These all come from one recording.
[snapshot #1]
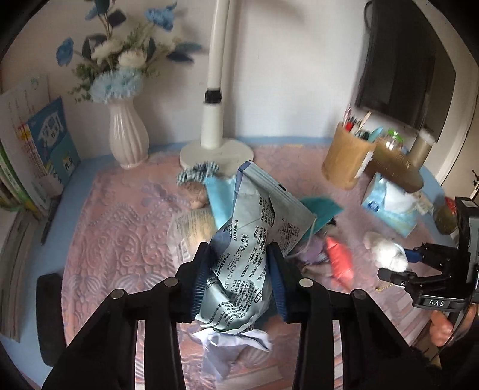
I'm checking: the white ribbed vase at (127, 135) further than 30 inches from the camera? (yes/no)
no
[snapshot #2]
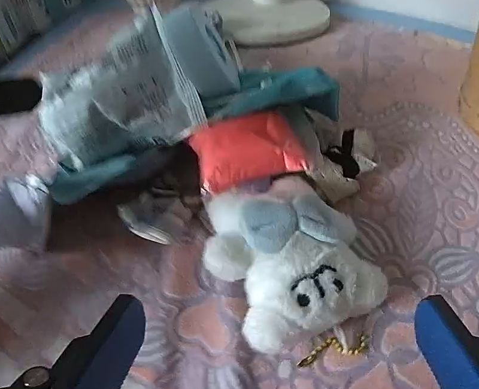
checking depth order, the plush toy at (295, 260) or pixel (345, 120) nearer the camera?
the plush toy at (295, 260)
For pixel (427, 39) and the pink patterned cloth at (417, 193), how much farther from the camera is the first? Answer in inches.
5.3 inches
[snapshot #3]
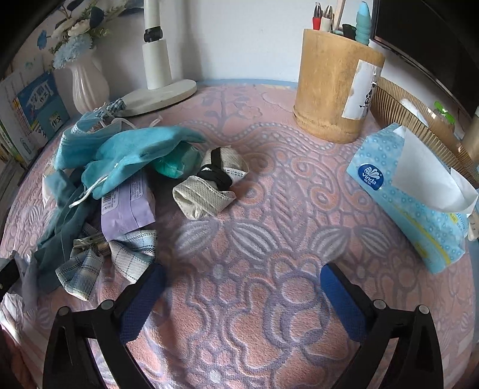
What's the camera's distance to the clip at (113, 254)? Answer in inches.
4.0 inches
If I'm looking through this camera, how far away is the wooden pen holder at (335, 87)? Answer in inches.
5.1 inches
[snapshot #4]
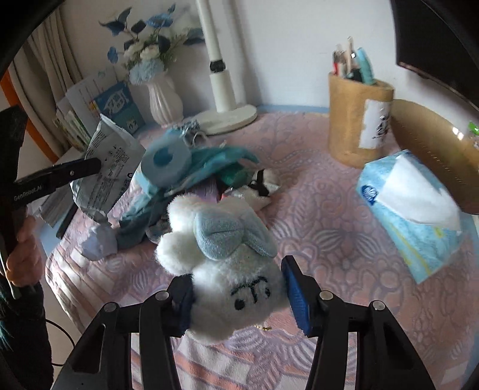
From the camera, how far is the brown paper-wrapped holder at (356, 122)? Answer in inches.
6.8 inches
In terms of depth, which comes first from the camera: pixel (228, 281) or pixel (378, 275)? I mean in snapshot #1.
pixel (228, 281)
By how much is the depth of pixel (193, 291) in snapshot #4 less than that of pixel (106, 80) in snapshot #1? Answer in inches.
4.7 inches
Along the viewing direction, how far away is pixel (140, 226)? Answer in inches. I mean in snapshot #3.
4.3 inches
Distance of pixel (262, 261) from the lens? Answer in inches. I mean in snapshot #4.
3.9 inches
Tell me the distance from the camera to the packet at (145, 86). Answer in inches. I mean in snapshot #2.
8.5 inches
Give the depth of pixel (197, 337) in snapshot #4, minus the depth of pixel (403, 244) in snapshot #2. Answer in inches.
-4.8 inches
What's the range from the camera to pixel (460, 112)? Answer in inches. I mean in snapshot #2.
10.5 inches
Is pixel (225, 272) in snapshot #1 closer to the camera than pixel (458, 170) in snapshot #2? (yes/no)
yes
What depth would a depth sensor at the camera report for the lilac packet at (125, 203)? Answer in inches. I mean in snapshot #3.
4.2 inches
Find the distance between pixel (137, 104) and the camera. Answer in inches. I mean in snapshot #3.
8.5 inches
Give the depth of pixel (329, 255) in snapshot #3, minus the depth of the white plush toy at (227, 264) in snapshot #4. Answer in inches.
0.8 inches
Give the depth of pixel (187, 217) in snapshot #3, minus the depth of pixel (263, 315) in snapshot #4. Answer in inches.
1.2 inches
